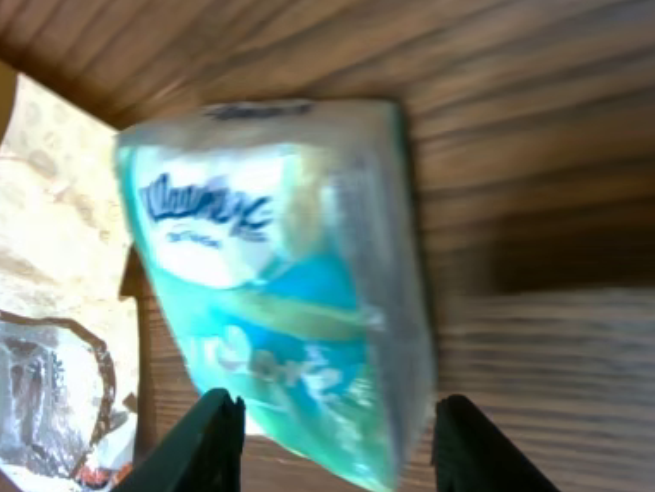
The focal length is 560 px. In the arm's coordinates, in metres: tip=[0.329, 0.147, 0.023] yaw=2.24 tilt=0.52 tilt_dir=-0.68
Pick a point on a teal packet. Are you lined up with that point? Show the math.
Teal packet: pixel (265, 193)
Going straight down, the gripper lands at: (364, 401)
Error right in the image: about -0.018 m
Error up in the image: about 0.037 m
Image right, in the arm's axes = (cos(yaw), sin(yaw)) = (cos(2.24), sin(2.24)) = (-0.620, 0.784)
Image up, in the arm's axes = (-sin(yaw), cos(yaw)) = (-0.784, -0.620)
Move = error right * image right + error up * image up = -0.018 * (-0.620, 0.784) + 0.037 * (-0.784, -0.620) = (-0.018, -0.037) m
Goal = tip + move = (0.329, 0.147) + (-0.018, -0.037) = (0.311, 0.110) m
Distance to move = sqrt((-0.018)^2 + (-0.037)^2) = 0.041 m
Lined up (within 0.02 m)? 0.041 >= 0.02, so no
